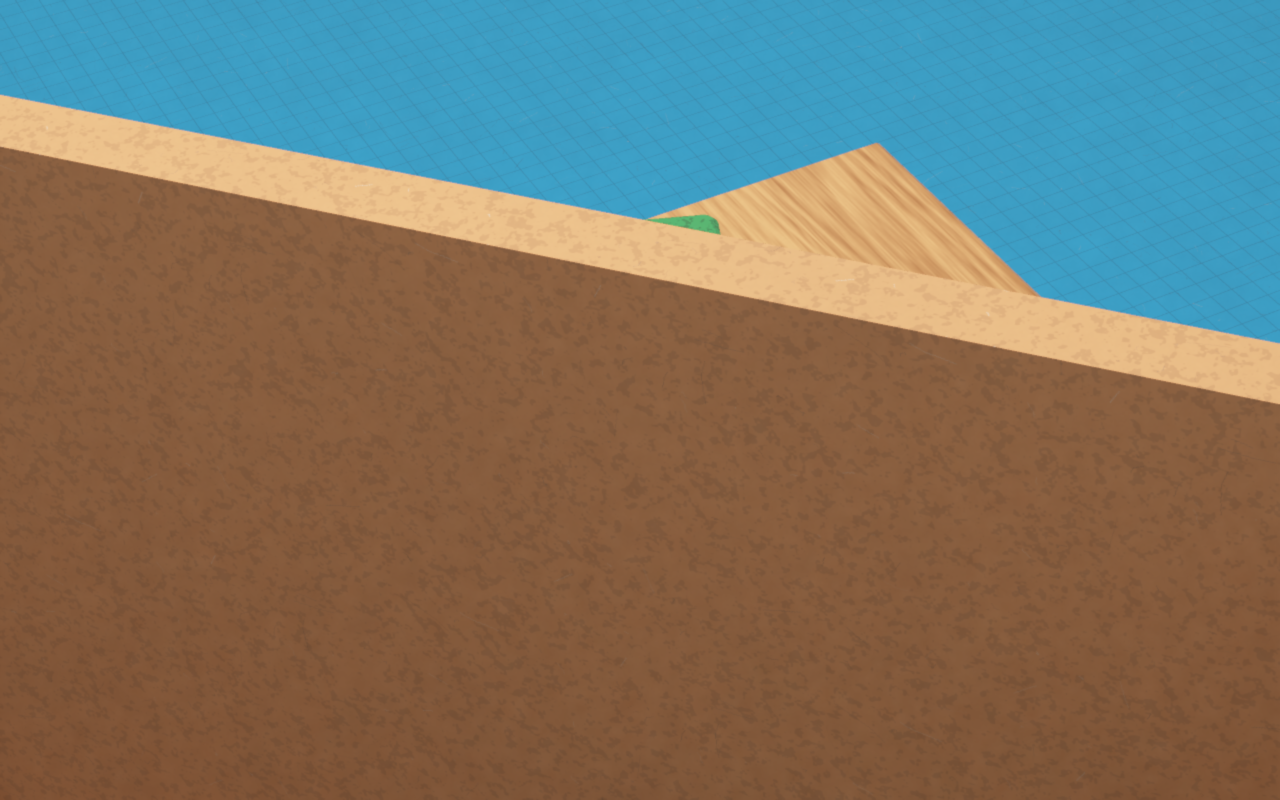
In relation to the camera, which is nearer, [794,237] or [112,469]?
[112,469]

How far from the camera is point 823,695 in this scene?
32.5cm

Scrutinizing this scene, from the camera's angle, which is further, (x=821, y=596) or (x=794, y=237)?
(x=794, y=237)

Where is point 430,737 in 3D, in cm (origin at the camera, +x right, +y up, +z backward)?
(-2.8, -4.6, -35.9)

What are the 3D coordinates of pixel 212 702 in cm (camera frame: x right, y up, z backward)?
(-6.0, -4.3, -37.3)

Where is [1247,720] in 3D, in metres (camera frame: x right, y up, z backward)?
(0.069, -0.036, -0.301)

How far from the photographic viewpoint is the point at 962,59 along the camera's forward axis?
2039 mm

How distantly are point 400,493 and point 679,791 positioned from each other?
55 millimetres

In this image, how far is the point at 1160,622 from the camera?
0.30 m

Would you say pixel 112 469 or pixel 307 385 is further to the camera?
pixel 112 469

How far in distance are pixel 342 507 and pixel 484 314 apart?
0.142 feet

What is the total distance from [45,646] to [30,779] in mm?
33

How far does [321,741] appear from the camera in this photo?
0.37 meters

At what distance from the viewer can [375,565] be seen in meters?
0.34

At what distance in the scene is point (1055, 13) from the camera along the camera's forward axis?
2084 mm

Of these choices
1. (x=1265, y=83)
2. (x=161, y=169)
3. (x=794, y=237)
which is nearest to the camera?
(x=161, y=169)

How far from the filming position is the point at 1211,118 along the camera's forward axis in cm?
196.2

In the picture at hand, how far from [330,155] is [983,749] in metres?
1.69

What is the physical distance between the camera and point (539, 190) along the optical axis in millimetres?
1930

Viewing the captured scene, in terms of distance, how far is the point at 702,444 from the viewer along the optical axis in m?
0.31

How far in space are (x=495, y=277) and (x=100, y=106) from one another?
1799 mm

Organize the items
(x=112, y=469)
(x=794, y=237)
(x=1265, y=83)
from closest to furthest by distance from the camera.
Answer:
(x=112, y=469) < (x=794, y=237) < (x=1265, y=83)

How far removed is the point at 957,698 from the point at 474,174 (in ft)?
5.42
